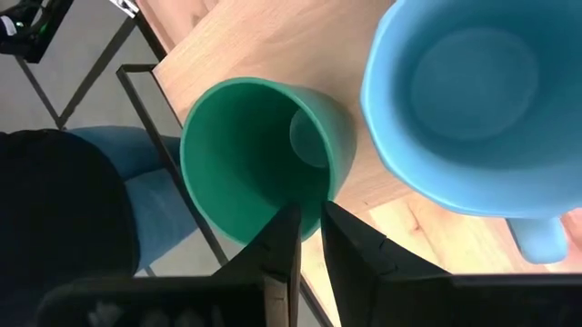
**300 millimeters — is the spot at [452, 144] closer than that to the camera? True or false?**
True.

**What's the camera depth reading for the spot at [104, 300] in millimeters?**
34 millimeters.

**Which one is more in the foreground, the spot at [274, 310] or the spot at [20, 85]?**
The spot at [274, 310].

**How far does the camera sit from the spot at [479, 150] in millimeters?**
158 millimeters.

